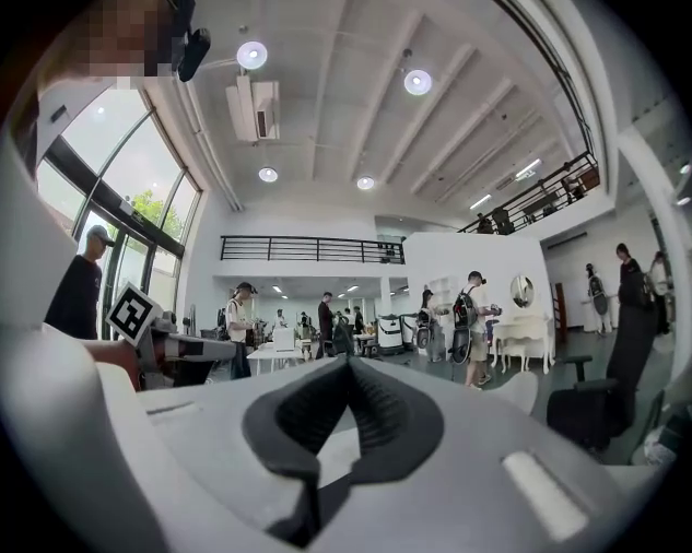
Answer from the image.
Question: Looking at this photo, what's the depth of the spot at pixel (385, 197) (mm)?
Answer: 6427 mm.

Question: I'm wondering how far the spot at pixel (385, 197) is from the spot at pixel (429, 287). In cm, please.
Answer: 427.3 cm.

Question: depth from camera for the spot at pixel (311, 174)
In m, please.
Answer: 5.320 m.

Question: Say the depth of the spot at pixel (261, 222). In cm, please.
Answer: 500.8 cm.

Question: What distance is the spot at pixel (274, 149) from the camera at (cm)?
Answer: 415.0 cm.

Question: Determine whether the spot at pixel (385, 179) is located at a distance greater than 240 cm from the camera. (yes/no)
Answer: Yes.

